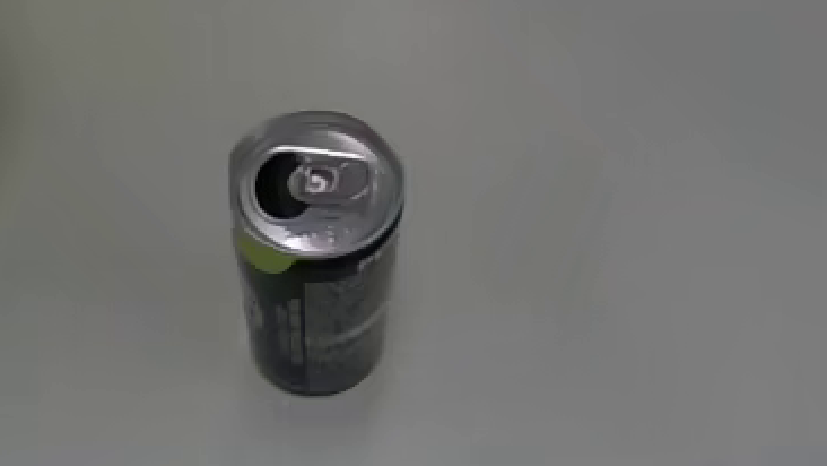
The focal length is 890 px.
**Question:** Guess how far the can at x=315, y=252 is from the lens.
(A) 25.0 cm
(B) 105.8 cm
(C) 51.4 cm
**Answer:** A

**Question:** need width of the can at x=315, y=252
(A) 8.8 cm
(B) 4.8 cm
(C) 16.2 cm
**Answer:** B

